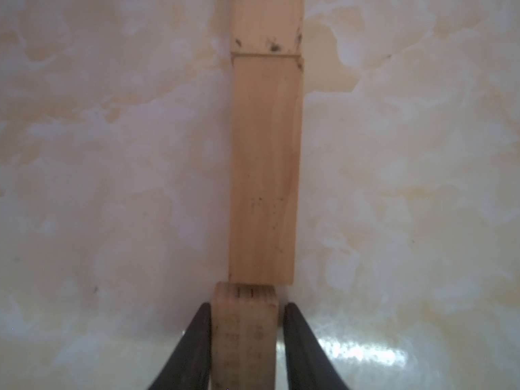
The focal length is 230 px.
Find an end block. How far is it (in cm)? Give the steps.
Position in the image: (244, 334)
Edges: (211, 335), (276, 335)
Apparent size = 276 − 211 = 65 px
Actual size ≈ 2.3 cm
Depth = focal length × actual size / apparent size = 230 × 2.3 / 65 = 8.1 cm
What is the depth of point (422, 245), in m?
0.095
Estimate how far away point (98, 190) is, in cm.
9.3
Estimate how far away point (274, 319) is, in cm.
7.8
